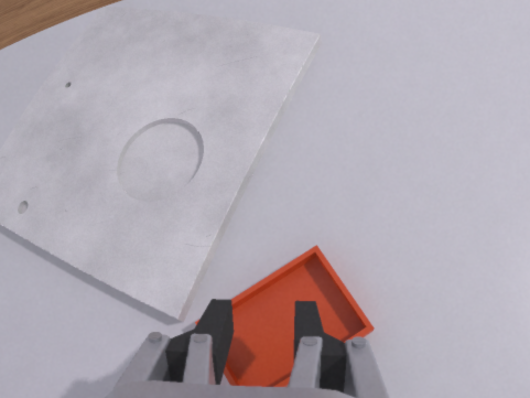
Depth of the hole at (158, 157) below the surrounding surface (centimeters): 0.4
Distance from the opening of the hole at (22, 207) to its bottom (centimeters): 0.4
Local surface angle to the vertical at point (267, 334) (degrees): 90
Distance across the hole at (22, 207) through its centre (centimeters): 0.9
